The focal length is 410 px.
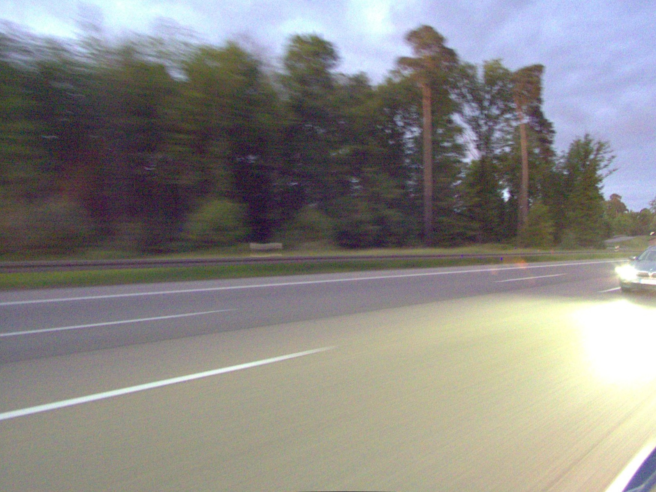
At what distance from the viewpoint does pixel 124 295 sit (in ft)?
36.8

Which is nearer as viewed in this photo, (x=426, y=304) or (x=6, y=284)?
(x=426, y=304)

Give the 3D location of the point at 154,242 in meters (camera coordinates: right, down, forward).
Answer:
(-13.83, -0.27, 33.27)

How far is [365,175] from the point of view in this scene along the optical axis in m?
42.9

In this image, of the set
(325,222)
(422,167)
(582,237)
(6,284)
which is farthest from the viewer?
(582,237)

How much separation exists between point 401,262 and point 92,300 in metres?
16.9

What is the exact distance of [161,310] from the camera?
8.72 m

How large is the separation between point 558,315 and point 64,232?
2417 cm

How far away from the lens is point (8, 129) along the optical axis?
2518 centimetres

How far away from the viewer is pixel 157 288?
500 inches

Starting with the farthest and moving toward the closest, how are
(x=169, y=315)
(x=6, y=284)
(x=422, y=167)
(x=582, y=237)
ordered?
1. (x=582, y=237)
2. (x=422, y=167)
3. (x=6, y=284)
4. (x=169, y=315)

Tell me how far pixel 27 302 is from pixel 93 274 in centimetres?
455

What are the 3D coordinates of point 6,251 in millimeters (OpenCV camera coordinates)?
(-15987, 278, 21049)

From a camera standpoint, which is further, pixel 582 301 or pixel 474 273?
pixel 474 273

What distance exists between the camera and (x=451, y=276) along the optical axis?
17268mm

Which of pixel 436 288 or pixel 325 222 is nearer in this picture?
pixel 436 288

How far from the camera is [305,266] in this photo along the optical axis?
19684 millimetres

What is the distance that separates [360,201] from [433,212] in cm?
2428

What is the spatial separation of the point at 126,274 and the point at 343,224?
2701 centimetres

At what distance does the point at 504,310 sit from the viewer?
344 inches

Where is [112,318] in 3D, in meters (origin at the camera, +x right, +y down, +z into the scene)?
(-4.04, 1.32, 7.88)

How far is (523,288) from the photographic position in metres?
13.1

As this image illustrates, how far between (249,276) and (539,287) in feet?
35.4
